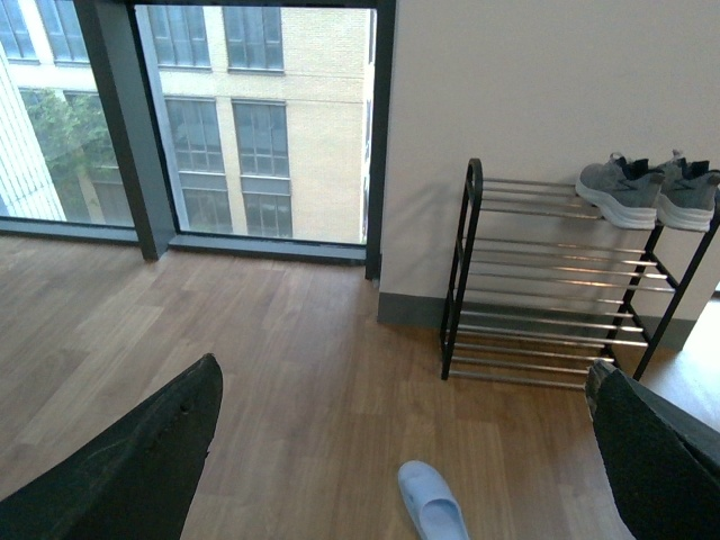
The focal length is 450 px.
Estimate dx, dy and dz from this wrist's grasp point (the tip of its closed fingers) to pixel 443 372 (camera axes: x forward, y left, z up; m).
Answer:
(0.953, -0.190, -0.206)

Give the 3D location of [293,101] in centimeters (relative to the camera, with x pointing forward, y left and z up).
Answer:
(142.8, 21.1, 55.5)

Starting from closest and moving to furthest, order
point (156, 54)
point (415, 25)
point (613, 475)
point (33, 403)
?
point (613, 475) → point (415, 25) → point (33, 403) → point (156, 54)

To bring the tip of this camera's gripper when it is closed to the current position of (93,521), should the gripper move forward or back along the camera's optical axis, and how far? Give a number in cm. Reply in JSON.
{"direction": "back", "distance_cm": 4.1}

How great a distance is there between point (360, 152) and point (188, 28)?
640mm

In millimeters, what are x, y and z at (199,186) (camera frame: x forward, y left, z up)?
(1628, 580, 327)

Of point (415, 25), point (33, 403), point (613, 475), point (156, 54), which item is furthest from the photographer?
point (156, 54)

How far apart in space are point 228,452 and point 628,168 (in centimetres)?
95.4

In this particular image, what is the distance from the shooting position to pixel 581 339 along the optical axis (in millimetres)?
1128

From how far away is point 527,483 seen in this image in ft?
2.831

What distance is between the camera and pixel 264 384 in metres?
1.095

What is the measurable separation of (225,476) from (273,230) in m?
0.964

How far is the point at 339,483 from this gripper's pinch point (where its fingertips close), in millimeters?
868

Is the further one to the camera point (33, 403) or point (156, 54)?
point (156, 54)

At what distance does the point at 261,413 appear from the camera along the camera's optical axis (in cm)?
102.1

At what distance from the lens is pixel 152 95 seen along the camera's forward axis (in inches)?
56.71

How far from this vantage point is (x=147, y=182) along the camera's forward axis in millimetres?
1516

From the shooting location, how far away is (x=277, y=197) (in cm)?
160.8

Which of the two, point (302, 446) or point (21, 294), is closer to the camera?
point (302, 446)

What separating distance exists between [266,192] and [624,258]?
113.8 centimetres

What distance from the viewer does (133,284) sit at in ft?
4.876

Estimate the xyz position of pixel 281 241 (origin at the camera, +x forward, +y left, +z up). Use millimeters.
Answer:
(1670, 287, 129)

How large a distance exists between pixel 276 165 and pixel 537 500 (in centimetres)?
124.0

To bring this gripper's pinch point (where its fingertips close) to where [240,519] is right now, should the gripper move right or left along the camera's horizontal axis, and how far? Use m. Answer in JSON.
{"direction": "left", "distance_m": 0.231}

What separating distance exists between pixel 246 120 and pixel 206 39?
10.23 inches

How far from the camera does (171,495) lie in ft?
0.263

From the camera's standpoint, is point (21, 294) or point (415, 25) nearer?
point (415, 25)
